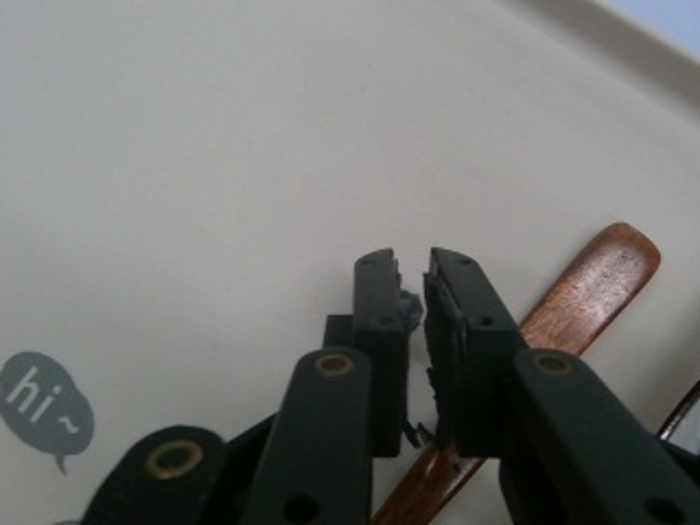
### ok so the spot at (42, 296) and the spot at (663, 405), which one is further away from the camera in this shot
The spot at (42, 296).

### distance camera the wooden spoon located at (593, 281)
4.6 inches.

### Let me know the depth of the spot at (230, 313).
5.0 inches.

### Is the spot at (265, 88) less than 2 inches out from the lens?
No.

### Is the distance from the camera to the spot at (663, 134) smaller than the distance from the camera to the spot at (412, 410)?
No.

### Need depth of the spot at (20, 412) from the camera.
5.0 inches.

